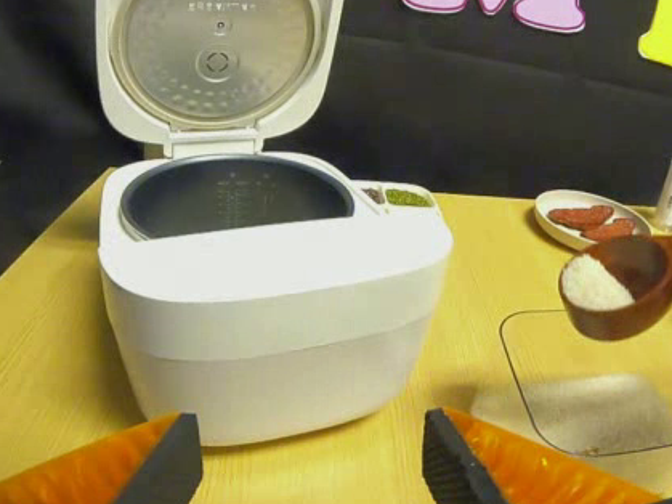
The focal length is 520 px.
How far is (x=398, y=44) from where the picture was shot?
770 millimetres

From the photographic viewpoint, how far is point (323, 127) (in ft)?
2.753

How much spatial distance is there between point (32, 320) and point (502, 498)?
49.7 centimetres

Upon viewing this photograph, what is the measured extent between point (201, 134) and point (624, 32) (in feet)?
2.680

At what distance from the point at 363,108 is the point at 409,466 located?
0.654 metres

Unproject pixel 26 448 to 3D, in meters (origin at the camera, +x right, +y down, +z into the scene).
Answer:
(-0.231, 0.181, 0.316)

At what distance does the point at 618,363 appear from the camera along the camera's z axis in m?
0.491

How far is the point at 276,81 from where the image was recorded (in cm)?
49.0

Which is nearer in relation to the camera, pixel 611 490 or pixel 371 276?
pixel 611 490

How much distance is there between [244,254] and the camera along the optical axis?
29.4cm

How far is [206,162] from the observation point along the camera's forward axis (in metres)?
0.494

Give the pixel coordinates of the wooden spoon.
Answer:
(632, 281)

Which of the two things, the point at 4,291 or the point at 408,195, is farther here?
the point at 408,195

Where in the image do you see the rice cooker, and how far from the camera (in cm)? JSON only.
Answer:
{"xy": [271, 308], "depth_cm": 28.2}

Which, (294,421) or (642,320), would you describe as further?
(294,421)

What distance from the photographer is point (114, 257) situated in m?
0.275

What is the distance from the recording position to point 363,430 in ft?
1.284

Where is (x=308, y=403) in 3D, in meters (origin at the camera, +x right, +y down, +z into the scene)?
(-0.018, 0.121, 0.345)

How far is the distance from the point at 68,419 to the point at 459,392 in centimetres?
33.5
